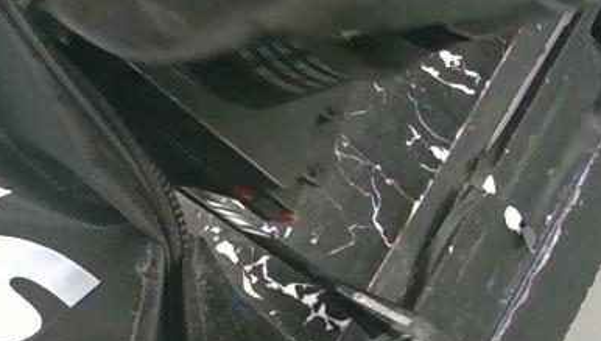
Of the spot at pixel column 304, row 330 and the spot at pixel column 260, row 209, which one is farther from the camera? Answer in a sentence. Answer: From the camera's viewpoint, the farther of the spot at pixel column 260, row 209 and the spot at pixel column 304, row 330 is the spot at pixel column 304, row 330.
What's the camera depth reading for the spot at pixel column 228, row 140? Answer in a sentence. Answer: From where the picture was taken, the spot at pixel column 228, row 140 is about 163 mm away.
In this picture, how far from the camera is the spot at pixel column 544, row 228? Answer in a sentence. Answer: The image puts the spot at pixel column 544, row 228 at a depth of 462 mm.
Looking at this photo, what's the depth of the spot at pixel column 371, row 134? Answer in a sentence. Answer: From where the picture was taken, the spot at pixel column 371, row 134 is about 382 mm away.
